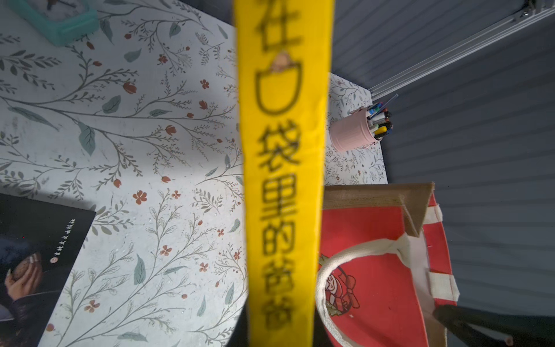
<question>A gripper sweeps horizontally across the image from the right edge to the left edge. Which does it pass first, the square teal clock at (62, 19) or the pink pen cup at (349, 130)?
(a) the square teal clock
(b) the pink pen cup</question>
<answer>b</answer>
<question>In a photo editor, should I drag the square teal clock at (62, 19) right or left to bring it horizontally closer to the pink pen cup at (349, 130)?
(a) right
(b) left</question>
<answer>a</answer>
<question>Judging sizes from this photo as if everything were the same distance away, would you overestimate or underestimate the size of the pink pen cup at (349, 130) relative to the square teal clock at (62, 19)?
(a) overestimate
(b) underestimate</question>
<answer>b</answer>
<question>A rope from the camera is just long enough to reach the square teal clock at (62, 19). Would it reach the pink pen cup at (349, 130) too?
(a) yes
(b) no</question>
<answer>b</answer>
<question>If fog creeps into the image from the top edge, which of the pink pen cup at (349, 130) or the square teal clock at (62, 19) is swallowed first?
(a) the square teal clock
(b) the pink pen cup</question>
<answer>a</answer>
